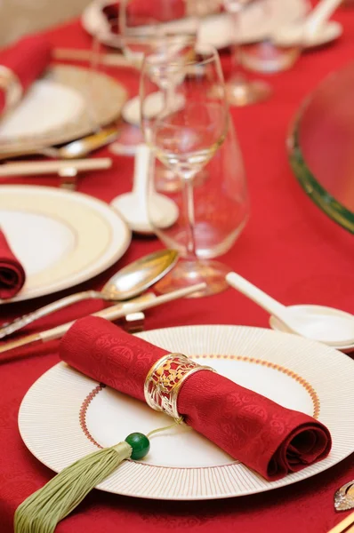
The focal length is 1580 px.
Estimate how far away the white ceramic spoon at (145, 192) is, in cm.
162.3
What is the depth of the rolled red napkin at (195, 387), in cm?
121.5
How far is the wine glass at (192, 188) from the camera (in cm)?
148.3
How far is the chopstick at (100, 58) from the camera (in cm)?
222.9
